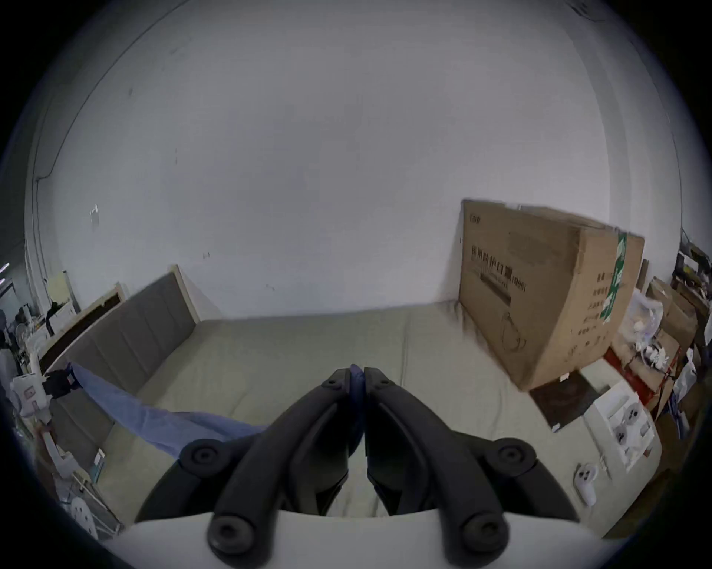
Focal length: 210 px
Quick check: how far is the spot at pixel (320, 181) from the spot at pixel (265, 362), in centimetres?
Approx. 74 centimetres.
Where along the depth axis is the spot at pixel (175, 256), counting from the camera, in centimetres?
Approx. 90 centimetres.
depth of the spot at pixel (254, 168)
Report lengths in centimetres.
Approx. 75 centimetres.
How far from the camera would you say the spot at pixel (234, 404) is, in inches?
Approx. 21 inches.
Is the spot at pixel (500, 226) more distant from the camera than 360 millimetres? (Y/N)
Y.
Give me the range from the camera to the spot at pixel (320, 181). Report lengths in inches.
Approx. 31 inches.
